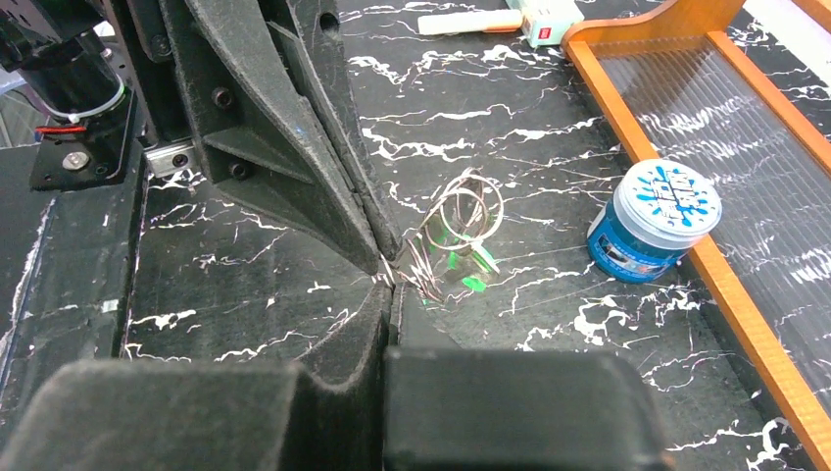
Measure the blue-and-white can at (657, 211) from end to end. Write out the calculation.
Real size ≈ 9.2 cm
Edges: (601, 268), (697, 172)
Size in pixels = √((697 - 601)² + (268 - 172)²) = 136 px
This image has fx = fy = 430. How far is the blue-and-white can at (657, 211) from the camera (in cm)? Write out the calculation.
Distance from the camera = focal length · real size / size in pixels = 430 · 9.2 / 136 = 29.1 cm
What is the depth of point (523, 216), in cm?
35.3
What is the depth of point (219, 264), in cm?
31.8
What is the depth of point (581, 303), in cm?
31.3
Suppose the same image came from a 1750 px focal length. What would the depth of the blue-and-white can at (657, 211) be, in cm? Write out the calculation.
Distance from the camera = focal length · real size / size in pixels = 1750 · 9.2 / 136 = 118.4 cm
